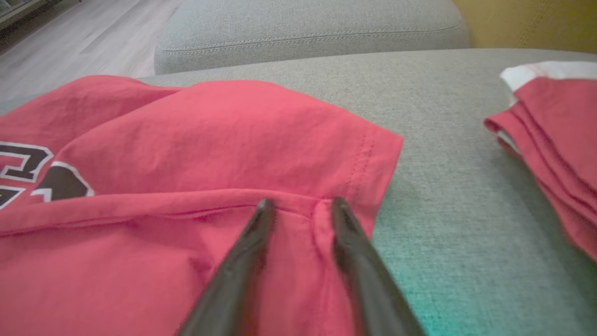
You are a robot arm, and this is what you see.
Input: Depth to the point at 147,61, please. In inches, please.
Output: 42.1 in
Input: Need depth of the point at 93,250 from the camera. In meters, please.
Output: 0.095 m
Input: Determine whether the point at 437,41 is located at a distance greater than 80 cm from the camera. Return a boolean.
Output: false
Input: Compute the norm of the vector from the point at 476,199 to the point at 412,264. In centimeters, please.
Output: 5.2 cm
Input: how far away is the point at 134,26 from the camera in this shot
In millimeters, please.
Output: 1371 mm
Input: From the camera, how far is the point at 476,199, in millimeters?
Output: 116 mm
